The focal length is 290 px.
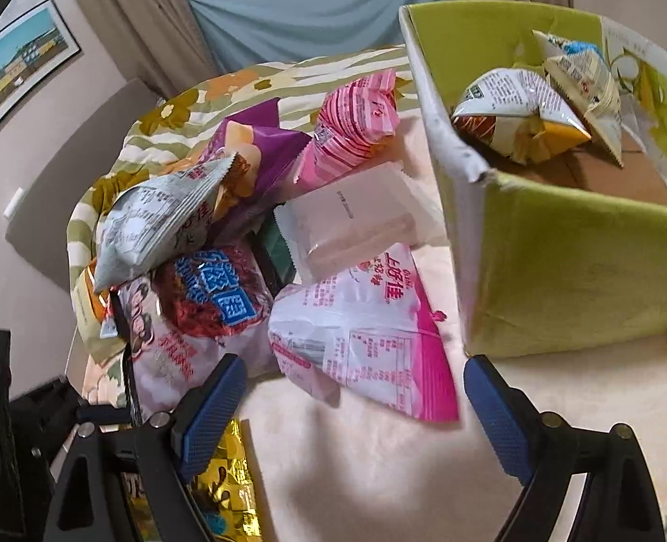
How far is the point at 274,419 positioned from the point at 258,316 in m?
0.066

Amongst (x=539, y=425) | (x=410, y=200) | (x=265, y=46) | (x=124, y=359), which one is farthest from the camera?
(x=265, y=46)

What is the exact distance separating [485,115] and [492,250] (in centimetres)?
15.0

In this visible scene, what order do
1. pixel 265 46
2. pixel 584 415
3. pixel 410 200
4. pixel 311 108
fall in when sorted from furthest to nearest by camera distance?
pixel 265 46 → pixel 311 108 → pixel 410 200 → pixel 584 415

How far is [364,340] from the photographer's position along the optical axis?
0.124 meters

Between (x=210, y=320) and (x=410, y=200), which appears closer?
(x=210, y=320)

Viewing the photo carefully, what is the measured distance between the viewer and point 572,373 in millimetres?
117

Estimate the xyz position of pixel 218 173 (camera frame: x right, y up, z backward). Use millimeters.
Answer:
(-80, 67, -185)

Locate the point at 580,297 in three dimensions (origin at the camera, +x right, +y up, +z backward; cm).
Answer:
(8.1, -0.8, -7.1)

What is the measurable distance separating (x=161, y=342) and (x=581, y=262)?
18.5 centimetres

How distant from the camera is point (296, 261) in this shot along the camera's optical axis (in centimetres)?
19.1

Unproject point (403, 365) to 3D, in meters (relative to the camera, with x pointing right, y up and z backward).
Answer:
(0.030, -0.041, -0.119)

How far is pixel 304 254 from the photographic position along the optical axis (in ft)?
0.618

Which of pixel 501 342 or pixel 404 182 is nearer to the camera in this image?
pixel 501 342

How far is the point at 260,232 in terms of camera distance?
0.233m

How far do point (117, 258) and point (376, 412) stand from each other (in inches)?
7.73

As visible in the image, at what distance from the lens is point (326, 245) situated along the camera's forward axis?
18.5 cm

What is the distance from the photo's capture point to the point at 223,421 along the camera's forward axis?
86 millimetres

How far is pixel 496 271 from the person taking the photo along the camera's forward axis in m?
0.072

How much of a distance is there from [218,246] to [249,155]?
72 millimetres

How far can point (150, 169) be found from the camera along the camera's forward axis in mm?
865

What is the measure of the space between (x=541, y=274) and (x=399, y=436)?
0.115 meters

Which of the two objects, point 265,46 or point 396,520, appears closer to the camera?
point 396,520
